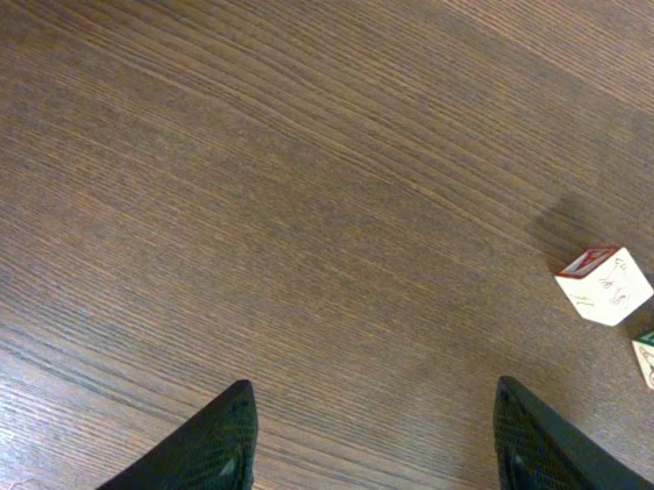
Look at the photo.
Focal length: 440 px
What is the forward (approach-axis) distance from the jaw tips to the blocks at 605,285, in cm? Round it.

13

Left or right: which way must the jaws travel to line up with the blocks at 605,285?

right

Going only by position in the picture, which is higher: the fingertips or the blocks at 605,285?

the blocks at 605,285

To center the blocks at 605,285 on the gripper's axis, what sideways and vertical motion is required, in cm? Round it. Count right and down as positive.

(12, 5)

